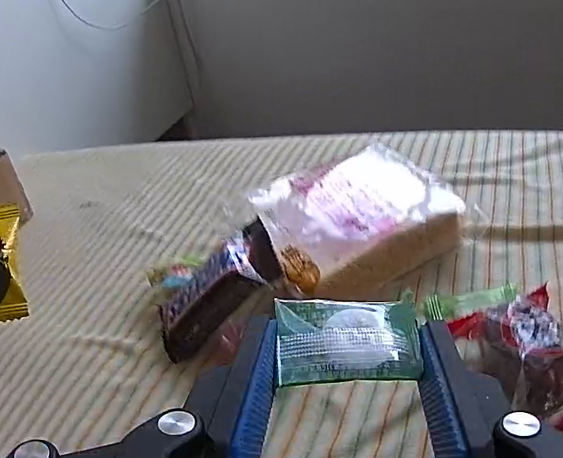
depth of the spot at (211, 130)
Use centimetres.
96.5 cm
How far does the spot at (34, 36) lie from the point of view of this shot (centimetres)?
57.0 cm
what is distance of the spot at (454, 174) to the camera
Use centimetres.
31.6 cm
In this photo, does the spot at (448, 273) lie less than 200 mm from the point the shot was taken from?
no
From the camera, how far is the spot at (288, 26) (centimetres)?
77.1 cm
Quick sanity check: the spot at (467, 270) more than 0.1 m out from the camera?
yes
